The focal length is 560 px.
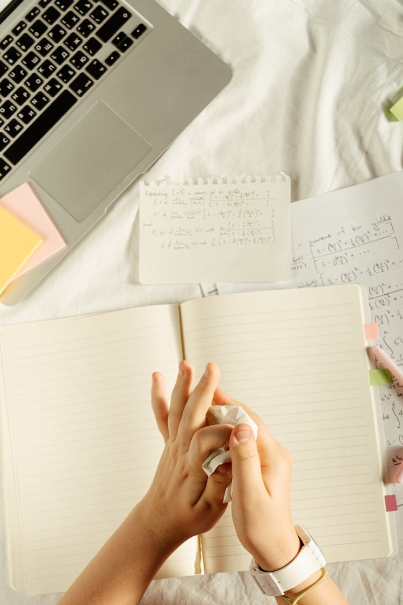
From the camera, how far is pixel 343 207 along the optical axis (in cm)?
64

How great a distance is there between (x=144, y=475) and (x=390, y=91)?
0.51m

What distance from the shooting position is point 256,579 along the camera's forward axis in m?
0.49

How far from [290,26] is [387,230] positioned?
27 cm

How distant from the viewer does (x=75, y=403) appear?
0.62 m

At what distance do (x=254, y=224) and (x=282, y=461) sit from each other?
276mm

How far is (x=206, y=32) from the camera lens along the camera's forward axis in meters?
0.67

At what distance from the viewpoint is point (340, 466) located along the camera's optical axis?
60cm

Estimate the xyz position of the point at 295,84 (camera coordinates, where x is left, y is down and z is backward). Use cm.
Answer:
(-11, -26, -67)

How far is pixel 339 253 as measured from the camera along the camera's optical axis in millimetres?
637

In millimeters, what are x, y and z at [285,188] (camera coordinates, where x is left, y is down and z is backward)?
(-98, -132, -650)

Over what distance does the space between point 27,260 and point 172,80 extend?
26cm

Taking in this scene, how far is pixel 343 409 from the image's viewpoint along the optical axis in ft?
1.98

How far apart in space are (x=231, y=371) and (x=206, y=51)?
365 millimetres

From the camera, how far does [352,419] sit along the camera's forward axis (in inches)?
23.7

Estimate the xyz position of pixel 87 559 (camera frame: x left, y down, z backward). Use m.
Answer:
(0.12, 0.27, -0.60)

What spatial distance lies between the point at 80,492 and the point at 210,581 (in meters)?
0.17

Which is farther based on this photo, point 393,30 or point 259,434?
point 393,30

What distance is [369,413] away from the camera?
60 centimetres

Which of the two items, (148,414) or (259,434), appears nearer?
(259,434)

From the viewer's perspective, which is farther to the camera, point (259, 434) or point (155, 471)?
point (155, 471)
